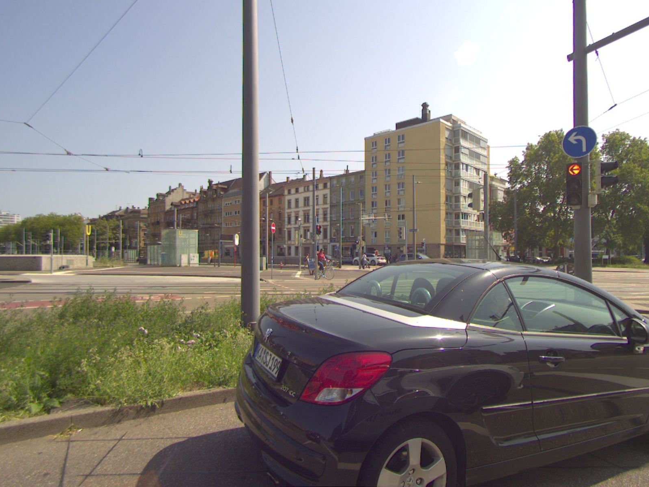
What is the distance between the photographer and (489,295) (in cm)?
289

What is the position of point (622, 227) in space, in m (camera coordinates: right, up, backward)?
(43.48, 2.25, -57.51)

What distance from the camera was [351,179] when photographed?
78101 mm

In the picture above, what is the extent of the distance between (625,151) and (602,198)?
7.75 m

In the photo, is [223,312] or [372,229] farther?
[372,229]

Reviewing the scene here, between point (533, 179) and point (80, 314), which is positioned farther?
point (533, 179)

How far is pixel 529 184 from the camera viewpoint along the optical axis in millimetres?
62260

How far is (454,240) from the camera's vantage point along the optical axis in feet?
221

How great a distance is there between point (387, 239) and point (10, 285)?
59.6m

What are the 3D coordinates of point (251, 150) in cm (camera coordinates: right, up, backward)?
(-110, 135, -605)

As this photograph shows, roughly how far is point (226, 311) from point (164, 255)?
4441cm

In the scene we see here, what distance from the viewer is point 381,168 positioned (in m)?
72.6

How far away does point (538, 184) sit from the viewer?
60.3 metres

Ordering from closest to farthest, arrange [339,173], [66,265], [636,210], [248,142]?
[248,142]
[66,265]
[636,210]
[339,173]

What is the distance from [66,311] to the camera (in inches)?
238

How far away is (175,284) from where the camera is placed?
1797cm

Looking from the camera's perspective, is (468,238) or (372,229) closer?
(468,238)

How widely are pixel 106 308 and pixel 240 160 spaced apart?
2809 millimetres

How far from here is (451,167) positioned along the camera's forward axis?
68047 mm

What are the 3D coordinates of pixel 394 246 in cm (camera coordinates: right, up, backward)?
(1248, -47, -7040)

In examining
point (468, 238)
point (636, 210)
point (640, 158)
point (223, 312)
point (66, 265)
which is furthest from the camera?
point (640, 158)

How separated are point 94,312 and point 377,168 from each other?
70024mm

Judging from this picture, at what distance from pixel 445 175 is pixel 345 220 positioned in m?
21.1
